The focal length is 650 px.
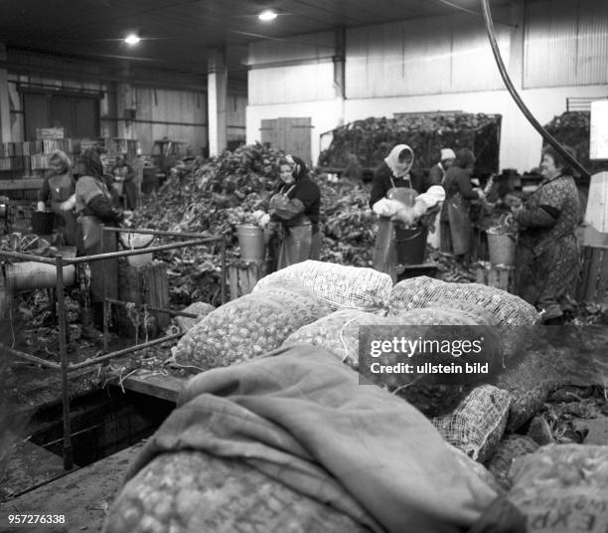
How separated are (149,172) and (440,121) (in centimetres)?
931

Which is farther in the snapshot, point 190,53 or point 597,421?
point 190,53

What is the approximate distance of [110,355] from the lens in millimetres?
3975

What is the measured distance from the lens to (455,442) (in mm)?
2436

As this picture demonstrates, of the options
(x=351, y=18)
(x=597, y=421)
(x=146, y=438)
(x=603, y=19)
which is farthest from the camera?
(x=351, y=18)

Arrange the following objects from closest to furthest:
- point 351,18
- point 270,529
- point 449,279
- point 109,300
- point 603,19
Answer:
point 270,529, point 109,300, point 449,279, point 603,19, point 351,18

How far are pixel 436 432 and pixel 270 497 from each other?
1.54 ft

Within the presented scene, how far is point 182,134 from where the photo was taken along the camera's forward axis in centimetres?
2450

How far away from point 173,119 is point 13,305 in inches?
790

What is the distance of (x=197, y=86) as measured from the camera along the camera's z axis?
81.0 feet

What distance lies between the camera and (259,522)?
1.44 metres

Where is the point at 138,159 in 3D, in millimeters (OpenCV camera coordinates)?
(-4657, -3007, 18438)

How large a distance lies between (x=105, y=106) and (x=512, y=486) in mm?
21803

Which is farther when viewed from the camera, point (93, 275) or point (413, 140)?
point (413, 140)

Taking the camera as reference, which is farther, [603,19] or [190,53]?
[190,53]

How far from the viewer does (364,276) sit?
11.4ft

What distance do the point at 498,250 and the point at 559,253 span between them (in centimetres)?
93

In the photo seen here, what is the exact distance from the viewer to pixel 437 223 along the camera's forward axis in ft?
34.5

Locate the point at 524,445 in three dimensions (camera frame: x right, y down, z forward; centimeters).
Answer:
(89, 73, 266)

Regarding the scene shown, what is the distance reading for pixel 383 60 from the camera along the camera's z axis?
1560 cm

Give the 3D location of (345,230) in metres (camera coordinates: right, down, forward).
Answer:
(0.62, -0.55, 9.87)

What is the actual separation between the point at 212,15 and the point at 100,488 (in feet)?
42.6

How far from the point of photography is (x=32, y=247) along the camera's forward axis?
18.3 feet
